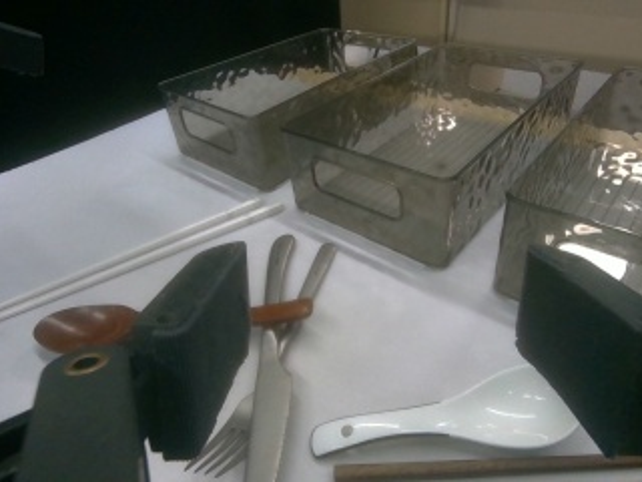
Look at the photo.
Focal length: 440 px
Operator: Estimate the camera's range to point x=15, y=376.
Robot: roughly 283 millimeters
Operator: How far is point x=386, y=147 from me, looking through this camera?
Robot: roughly 457 millimeters
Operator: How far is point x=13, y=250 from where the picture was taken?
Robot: roughly 390 millimeters
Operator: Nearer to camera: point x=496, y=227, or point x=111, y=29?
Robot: point x=496, y=227
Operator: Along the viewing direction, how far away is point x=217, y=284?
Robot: roughly 75 millimeters
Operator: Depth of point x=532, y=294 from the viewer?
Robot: roughly 90 millimeters
